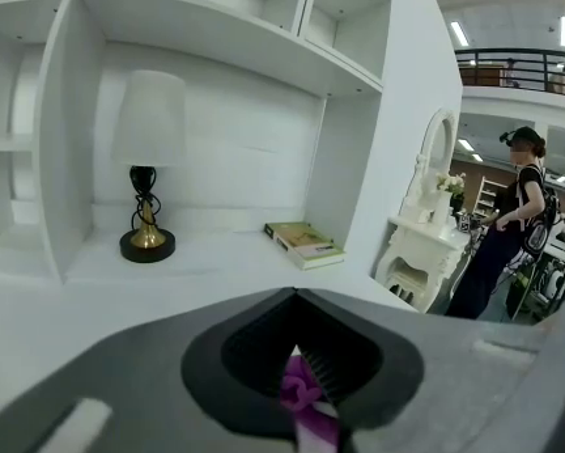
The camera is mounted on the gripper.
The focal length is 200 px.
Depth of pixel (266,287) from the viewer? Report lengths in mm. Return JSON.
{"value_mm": 435}

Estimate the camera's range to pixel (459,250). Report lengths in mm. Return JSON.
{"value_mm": 901}

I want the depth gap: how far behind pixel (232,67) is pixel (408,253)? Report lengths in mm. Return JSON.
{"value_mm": 656}

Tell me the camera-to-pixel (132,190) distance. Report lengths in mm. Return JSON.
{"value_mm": 462}

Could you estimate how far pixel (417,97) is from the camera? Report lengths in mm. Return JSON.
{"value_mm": 852}

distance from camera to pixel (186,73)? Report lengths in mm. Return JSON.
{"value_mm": 391}

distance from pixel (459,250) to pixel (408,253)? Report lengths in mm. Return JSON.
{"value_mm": 302}

